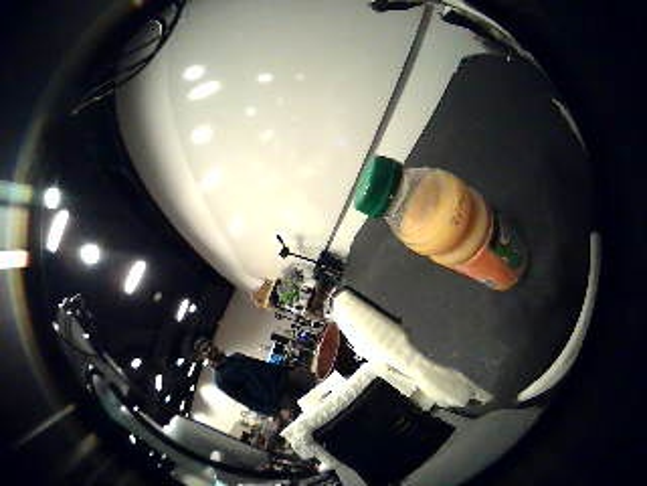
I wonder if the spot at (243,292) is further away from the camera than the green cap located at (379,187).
yep

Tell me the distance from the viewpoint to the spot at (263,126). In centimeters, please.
roughly 63.6 cm

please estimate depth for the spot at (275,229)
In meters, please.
roughly 1.376 m

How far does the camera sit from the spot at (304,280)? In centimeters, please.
roughly 170.8 cm

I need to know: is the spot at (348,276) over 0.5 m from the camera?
yep

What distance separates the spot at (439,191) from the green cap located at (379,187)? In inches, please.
roughly 1.4 in

